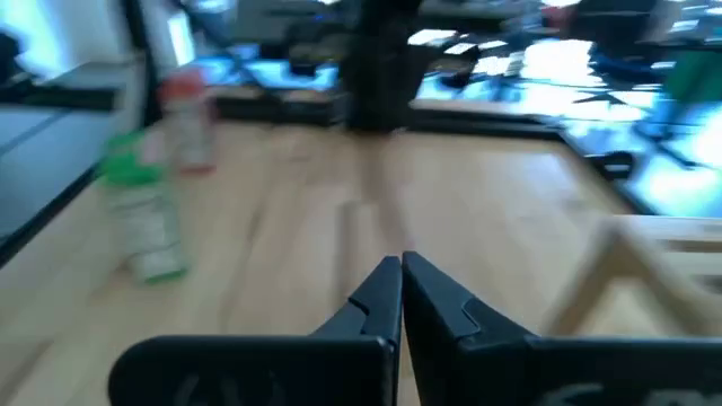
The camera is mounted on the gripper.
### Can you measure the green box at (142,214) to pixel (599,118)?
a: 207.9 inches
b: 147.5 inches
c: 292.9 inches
b

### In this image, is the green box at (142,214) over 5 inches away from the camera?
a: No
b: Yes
b

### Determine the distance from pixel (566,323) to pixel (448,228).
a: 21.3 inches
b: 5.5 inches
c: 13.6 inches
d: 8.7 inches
d

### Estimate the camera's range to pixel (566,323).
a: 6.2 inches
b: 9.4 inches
b

